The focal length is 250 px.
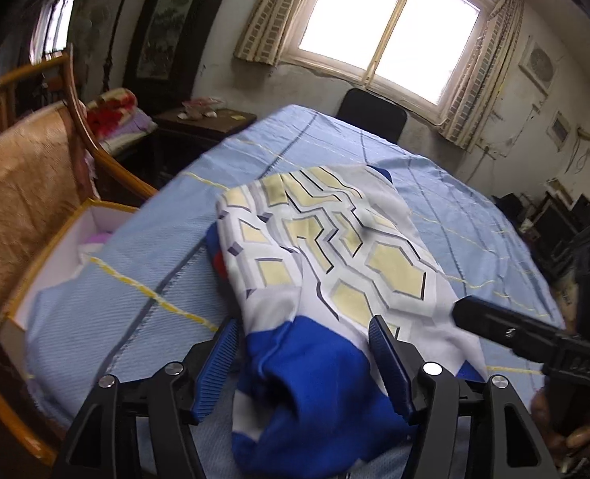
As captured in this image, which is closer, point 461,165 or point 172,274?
point 172,274

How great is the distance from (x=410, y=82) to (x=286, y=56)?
2.682 feet

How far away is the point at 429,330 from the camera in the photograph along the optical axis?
0.132 metres

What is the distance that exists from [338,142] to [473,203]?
52.7 centimetres

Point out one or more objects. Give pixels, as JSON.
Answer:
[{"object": "window", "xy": [388, 44]}]

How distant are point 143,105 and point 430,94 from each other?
1.969 meters

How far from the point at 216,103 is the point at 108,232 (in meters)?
1.108

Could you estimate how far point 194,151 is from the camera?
4.232 feet

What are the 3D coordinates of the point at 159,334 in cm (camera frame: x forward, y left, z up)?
(13.4, 8.7, -5.9)

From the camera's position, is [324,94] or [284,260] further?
[324,94]

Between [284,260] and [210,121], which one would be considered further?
[210,121]

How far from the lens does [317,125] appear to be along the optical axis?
683 mm

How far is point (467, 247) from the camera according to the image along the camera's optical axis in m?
0.399

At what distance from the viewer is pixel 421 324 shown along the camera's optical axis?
133 mm

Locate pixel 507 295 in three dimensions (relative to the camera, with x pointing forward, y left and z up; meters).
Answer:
(0.312, -0.378, -0.091)

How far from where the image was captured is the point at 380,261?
0.160 meters

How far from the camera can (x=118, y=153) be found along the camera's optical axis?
1047mm

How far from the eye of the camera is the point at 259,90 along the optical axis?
1.419 meters
